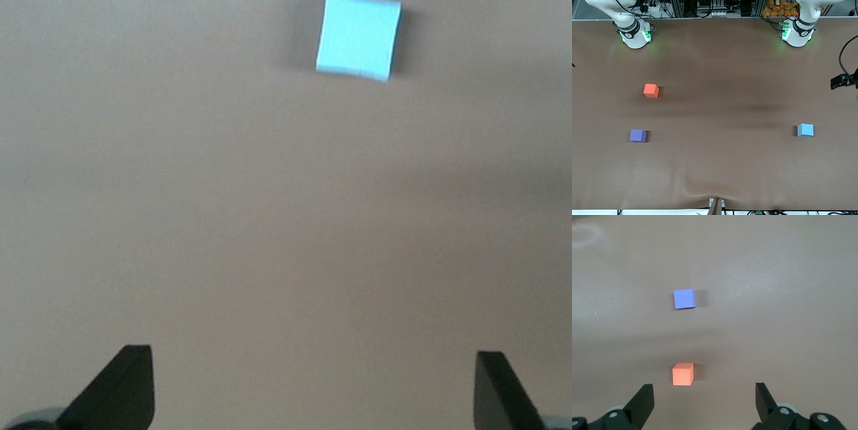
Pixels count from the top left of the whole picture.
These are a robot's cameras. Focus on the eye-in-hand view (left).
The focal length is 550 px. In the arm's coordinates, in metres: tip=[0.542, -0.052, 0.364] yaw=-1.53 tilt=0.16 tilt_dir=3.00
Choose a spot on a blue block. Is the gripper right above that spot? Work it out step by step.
Blue block: pixel (359, 37)
Going straight down, the gripper lands at: (348, 148)
Error right in the image ≈ 0.012 m
Error up in the image ≈ 0.101 m
Image right, in the arm's axes = (cos(yaw), sin(yaw)) = (cos(-1.53), sin(-1.53)) = (0.041, -0.999)
Image up, in the arm's axes = (-sin(yaw), cos(yaw)) = (0.999, 0.041)
Move = error right * image right + error up * image up = 0.012 * (0.041, -0.999) + 0.101 * (0.999, 0.041) = (0.101, -0.008) m
Goal = tip + move = (0.542, -0.052) + (0.101, -0.008) = (0.643, -0.060) m
Distance to move = sqrt(0.101^2 + (-0.008)^2) = 0.101 m
Lined up (within 0.02 m)? 0.101 >= 0.02, so no
